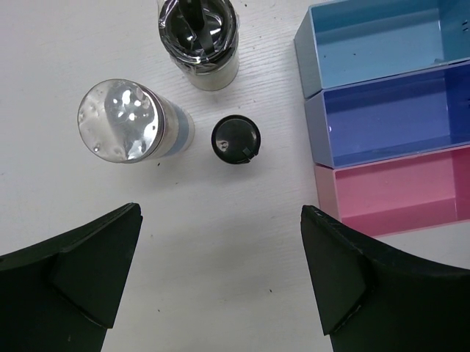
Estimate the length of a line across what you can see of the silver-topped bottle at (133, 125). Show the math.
True span ≈ 5.4 cm
Edge pixels: (112, 161), (153, 93)
Span in the image = √((153 − 112)² + (161 − 93)²) = 79 px
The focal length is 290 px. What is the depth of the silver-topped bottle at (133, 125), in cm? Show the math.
Distance from the camera = focal length × true span / span in the image = 290 × 5.4 / 79 = 19.8 cm
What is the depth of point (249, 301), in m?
0.368
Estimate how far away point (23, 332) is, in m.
0.070
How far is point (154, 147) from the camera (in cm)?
20.2
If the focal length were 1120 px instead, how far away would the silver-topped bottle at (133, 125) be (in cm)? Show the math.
Distance from the camera = focal length × true span / span in the image = 1120 × 5.4 / 79 = 76.6 cm
